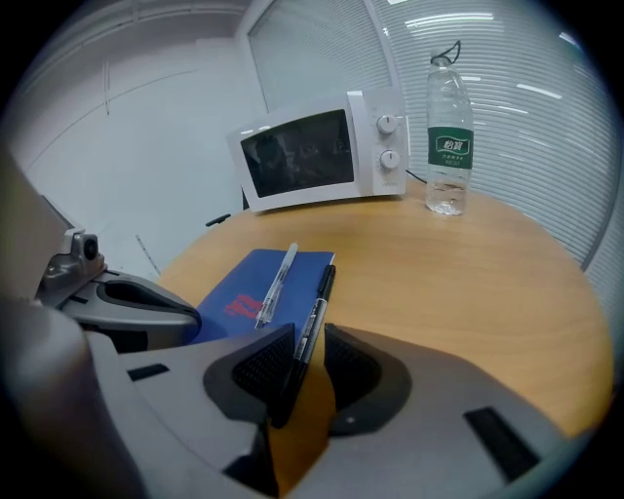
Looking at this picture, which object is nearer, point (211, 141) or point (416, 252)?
point (416, 252)

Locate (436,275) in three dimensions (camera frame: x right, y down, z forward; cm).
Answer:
(13.5, 2.6, 13.2)

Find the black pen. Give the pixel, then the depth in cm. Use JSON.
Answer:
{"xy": [323, 293], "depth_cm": 13.9}

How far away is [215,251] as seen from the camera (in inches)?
11.64

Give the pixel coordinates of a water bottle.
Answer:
[448, 136]

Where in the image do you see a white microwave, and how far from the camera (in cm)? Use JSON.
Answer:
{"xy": [317, 157], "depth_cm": 30.5}

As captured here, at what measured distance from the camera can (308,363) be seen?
104 millimetres

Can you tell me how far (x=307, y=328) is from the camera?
4.93 inches

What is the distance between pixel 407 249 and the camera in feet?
0.580

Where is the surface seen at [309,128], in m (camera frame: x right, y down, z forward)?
(-0.006, -0.270, 0.268)

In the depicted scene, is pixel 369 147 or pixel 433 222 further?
pixel 369 147

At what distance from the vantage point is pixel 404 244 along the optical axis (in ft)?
0.613

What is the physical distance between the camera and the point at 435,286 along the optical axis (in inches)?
4.79

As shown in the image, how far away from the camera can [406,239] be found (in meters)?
0.195

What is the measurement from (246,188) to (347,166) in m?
0.282

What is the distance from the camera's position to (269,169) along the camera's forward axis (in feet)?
1.120

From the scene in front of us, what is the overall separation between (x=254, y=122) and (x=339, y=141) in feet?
0.686

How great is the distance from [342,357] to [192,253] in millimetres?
421

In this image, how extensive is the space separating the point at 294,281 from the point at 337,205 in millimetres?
262

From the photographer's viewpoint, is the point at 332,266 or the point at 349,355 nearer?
the point at 349,355
